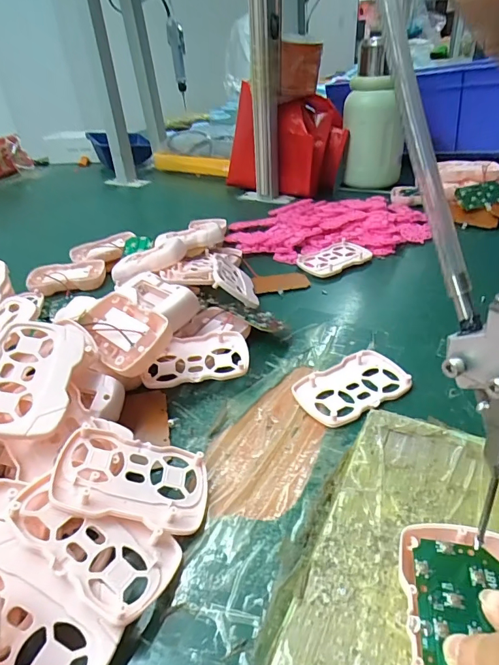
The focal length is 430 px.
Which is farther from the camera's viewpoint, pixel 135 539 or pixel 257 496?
pixel 257 496

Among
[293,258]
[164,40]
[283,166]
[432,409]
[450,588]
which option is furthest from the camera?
[164,40]

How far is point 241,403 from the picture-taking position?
0.34m

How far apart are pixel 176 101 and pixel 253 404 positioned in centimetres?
119.4

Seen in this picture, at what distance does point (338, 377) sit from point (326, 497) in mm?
124

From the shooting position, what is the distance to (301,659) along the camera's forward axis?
17.7 cm

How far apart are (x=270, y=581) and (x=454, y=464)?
122 mm

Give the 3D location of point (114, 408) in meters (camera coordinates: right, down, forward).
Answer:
(-0.094, 0.053, 0.301)

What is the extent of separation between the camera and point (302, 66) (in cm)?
60.2

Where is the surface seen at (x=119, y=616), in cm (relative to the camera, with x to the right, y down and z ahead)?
(-6.0, 13.2, 20.0)

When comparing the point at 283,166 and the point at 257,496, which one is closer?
the point at 257,496

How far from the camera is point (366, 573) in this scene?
0.665 feet

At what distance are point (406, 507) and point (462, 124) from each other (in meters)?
0.81

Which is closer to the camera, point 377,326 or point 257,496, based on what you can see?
point 257,496

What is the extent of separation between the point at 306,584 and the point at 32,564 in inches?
5.18

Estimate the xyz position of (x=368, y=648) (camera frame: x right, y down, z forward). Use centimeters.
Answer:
(4.9, 13.1, 17.8)

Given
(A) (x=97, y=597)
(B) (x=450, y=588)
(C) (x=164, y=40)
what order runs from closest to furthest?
(B) (x=450, y=588) < (A) (x=97, y=597) < (C) (x=164, y=40)

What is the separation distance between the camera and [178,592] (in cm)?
22.3

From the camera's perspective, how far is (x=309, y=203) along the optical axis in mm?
664

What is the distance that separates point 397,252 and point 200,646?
0.46 meters

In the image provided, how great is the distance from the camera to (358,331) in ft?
1.33

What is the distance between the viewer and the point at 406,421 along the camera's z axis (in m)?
0.28

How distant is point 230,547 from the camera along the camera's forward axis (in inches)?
9.54
